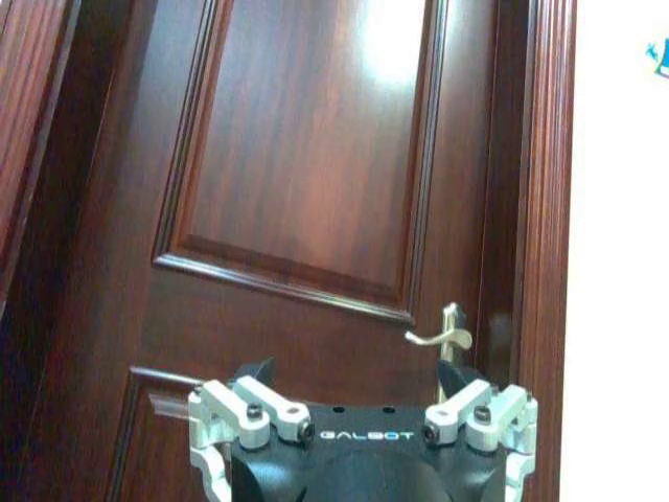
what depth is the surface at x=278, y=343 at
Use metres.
0.546 metres.
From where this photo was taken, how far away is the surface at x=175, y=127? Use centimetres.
56.6 centimetres.
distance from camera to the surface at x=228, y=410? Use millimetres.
144 millimetres.
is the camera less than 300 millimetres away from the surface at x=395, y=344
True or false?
False.
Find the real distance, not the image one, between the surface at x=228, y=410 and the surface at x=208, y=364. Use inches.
16.5 inches.
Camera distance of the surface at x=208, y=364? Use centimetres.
52.5 centimetres.
